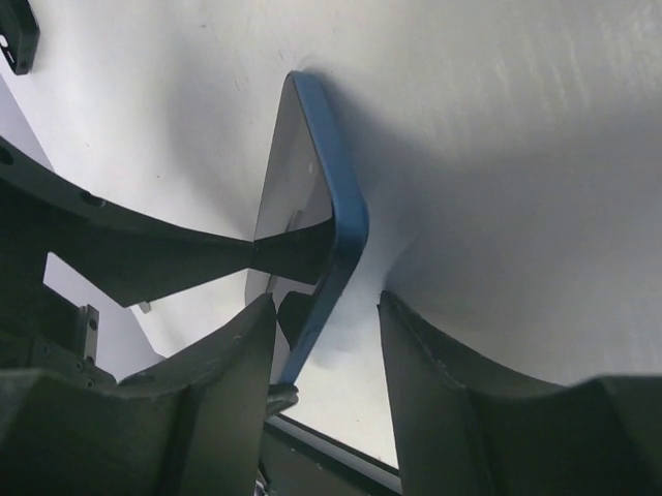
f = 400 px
The point at <211, 351> is at a depth of 90 mm.
The distance from the camera to the point at <589, 70> comes out to 76 mm.
Comparing the point at <319, 130> with the point at <467, 392>, the object at greater depth is the point at <319, 130>.
In this image, the depth of the point at <494, 380> is roughly 70 mm.
The camera is separated from the point at <262, 44> by 142 mm.
From the viewpoint of this photo, the point at <71, 110> is 393 mm away.
